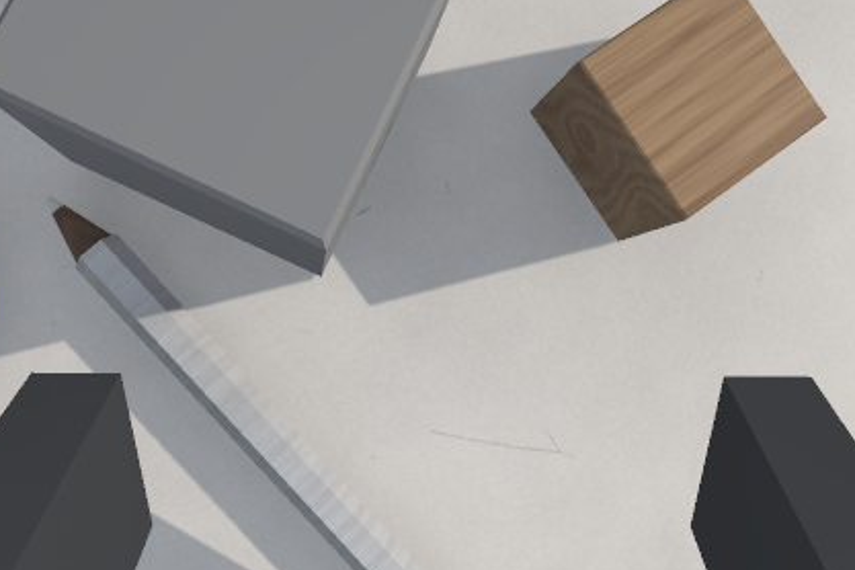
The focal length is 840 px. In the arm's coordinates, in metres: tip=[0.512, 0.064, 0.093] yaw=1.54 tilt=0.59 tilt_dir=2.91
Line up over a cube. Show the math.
Cube: pixel (224, 19)
Spot straight below the gripper: (392, 420)
Gap right in the image ≈ -0.025 m
Gap up in the image ≈ 0.050 m
Image right, in the arm's axes = (cos(yaw), sin(yaw)) = (cos(1.54), sin(1.54)) = (0.031, 1.000)
Image up, in the arm's axes = (-sin(yaw), cos(yaw)) = (-1.000, 0.031)
Move = gap right × image right + gap up × image up = -0.025 × (0.031, 1.000) + 0.050 × (-1.000, 0.031) = (-0.051, -0.023) m
New position = tip + move = (0.512, 0.064) + (-0.051, -0.023) = (0.461, 0.041) m
Distance to move = √((-0.051)² + (-0.023)²) = 0.056 m
Lined up before the move (within 0.02 m)? 0.056 ≥ 0.02, so no
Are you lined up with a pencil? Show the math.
Pencil: pixel (304, 478)
Spot straight below the gripper: (392, 420)
Gap right in the image ≈ -0.015 m
Gap up in the image ≈ -0.008 m
Image right, in the arm's axes = (cos(yaw), sin(yaw)) = (cos(1.54), sin(1.54)) = (0.031, 1.000)
Image up, in the arm's axes = (-sin(yaw), cos(yaw)) = (-1.000, 0.031)
Move = gap right × image right + gap up × image up = -0.015 × (0.031, 1.000) + (-0.008) × (-1.000, 0.031) = (0.008, -0.015) m
New position = tip + move = (0.512, 0.064) + (0.008, -0.015) = (0.520, 0.049) m
Distance to move = √(0.008² + (-0.015)²) = 0.017 m
Lined up (within 0.02 m)? 0.017 < 0.02, so yes
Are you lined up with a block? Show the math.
Block: pixel (677, 107)
Spot straight below the gripper: (392, 420)
Gap right in the image ≈ 0.038 m
Gap up in the image ≈ 0.047 m
Image right, in the arm's axes = (cos(yaw), sin(yaw)) = (cos(1.54), sin(1.54)) = (0.031, 1.000)
Image up, in the arm's axes = (-sin(yaw), cos(yaw)) = (-1.000, 0.031)
Move = gap right × image right + gap up × image up = 0.038 × (0.031, 1.000) + 0.047 × (-1.000, 0.031) = (-0.046, 0.039) m
New position = tip + move = (0.512, 0.064) + (-0.046, 0.039) = (0.466, 0.103) m
Distance to move = √((-0.046)² + 0.039²) = 0.060 m
Lined up (within 0.02 m)? 0.060 ≥ 0.02, so no
